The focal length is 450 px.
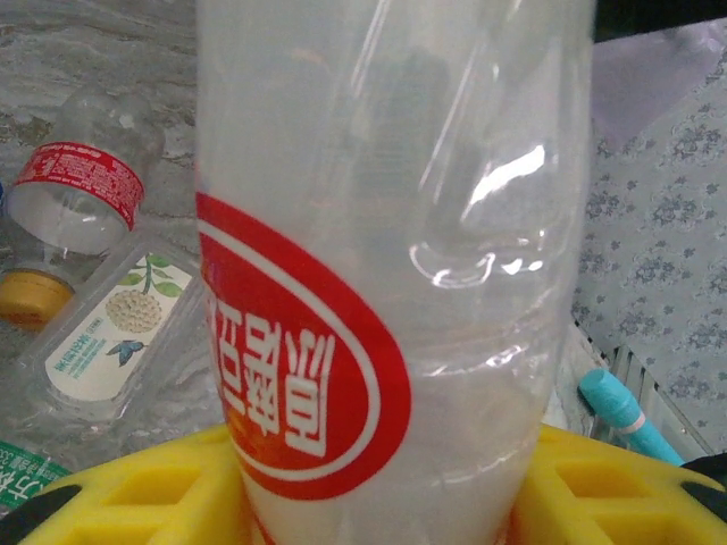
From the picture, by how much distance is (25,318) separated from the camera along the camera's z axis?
21.3 cm

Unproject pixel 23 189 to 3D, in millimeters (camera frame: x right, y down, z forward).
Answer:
(-176, -43, 225)

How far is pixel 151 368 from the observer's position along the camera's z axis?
0.209 m

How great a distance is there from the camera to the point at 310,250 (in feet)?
0.166

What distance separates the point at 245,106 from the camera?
0.051 m

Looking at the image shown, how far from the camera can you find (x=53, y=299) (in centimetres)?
21.4

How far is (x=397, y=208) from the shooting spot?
50 mm

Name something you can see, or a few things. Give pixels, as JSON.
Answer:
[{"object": "clear red-labelled bottle", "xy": [454, 226]}]

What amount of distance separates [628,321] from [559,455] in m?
0.683

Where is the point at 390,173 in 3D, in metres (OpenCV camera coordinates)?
(0.002, -0.011, 0.050)

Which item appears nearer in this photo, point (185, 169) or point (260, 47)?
point (260, 47)

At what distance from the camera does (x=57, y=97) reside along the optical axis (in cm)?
32.0

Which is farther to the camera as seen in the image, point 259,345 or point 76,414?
point 76,414

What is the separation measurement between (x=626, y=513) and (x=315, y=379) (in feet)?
0.143

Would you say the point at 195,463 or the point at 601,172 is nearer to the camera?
the point at 195,463

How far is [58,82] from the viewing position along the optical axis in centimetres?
32.7

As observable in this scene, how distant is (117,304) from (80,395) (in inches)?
1.73

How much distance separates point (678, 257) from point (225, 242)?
2.251 feet
